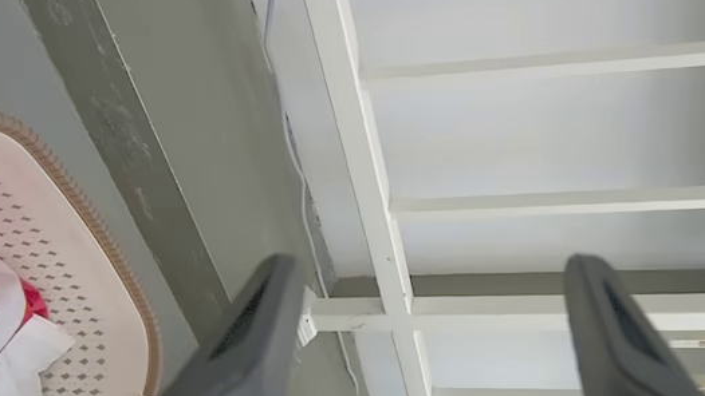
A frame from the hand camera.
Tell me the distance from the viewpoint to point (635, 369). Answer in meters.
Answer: 0.077 meters.
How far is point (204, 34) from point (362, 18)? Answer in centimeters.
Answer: 27.5 centimeters.
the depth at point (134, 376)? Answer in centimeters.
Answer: 55.5 centimeters.
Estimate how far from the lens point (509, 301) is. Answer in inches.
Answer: 37.8 inches.
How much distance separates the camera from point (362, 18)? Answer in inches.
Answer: 39.5 inches.
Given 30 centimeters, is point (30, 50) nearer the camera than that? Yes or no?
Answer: No.
